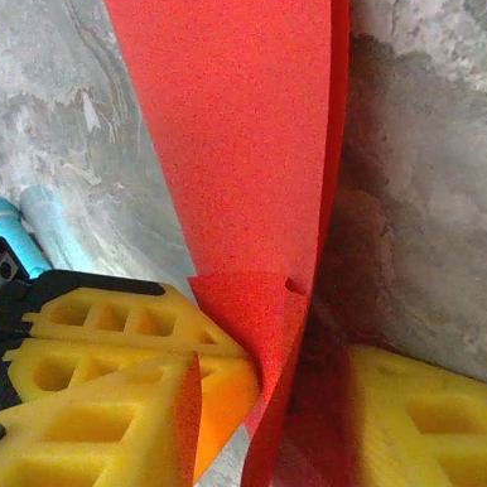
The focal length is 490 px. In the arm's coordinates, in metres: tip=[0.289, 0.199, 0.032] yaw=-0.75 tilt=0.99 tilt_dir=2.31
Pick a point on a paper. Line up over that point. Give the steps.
Paper: at (240, 96)
Where the gripper would land: (343, 335)
Offset right in the picture ≈ -0.029 m
Offset up in the picture ≈ 0.046 m
Picture right, in the arm's axes = (cos(yaw), sin(yaw)) = (cos(-0.75), sin(-0.75)) = (0.732, -0.682)
Picture up, in the arm's axes = (-sin(yaw), cos(yaw)) = (0.682, 0.732)
Move = offset right × picture right + offset up × picture up = -0.029 × (0.732, -0.682) + 0.046 × (0.682, 0.732) = (0.010, 0.053) m
Target = tip + move = (0.289, 0.199) + (0.010, 0.053) = (0.299, 0.252) m
Distance to move = √(0.010² + 0.053²) = 0.054 m
Lined up before the move (within 0.02 m)? 0.054 ≥ 0.02, so no
